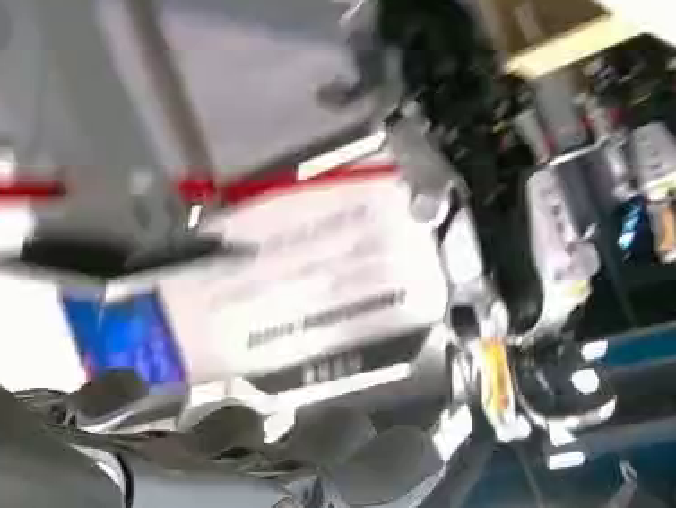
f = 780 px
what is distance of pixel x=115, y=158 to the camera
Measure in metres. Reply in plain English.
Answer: Looks like 1.28m.
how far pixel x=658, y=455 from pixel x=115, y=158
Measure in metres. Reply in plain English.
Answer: 3.86m
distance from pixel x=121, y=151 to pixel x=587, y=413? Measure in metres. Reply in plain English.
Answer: Approximately 1.39m.
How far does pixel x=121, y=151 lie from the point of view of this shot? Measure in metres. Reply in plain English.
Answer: It's roughly 1.30m from the lens.
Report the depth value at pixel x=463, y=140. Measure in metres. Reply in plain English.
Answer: I'd say 1.98m.
